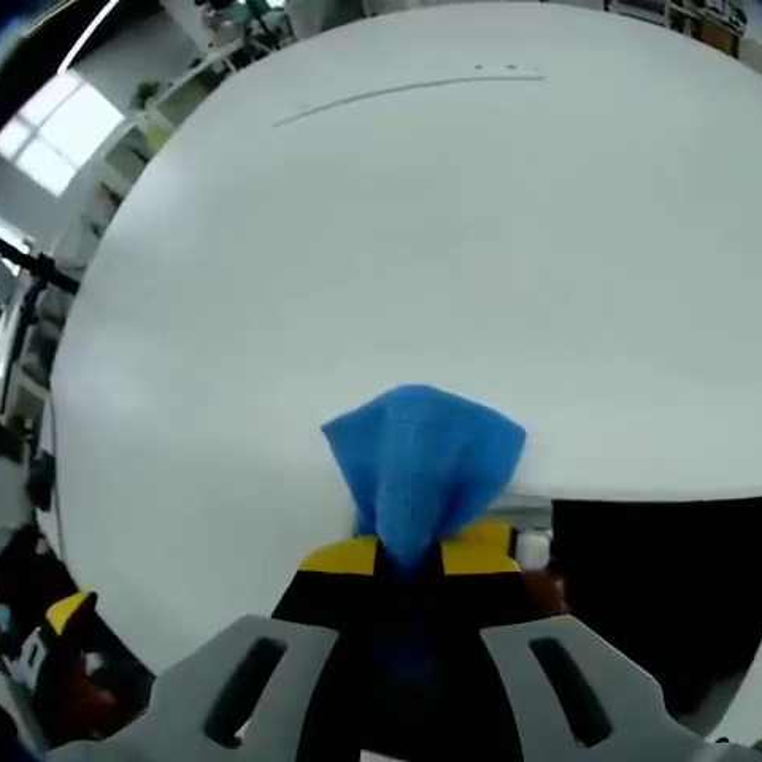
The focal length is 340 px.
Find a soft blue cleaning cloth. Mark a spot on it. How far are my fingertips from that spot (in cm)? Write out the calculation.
Where the fingertips would meet: at (419, 525), depth ≈ 12.8 cm
Soft blue cleaning cloth: at (424, 456), depth ≈ 10.1 cm
Ahead = object depth - fingertip depth = 10.1 - 12.8 = -2.7 cm
Right of the fingertips ≈ -0.1 cm
Down from the fingertips ≈ -3.5 cm
Distance = √(ahead² + right² + down²) = √((-2.7)² + (-0.1)² + (-3.5)²) = 4.4 cm
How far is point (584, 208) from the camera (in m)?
0.148
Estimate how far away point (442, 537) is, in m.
0.099
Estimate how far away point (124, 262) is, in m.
0.321
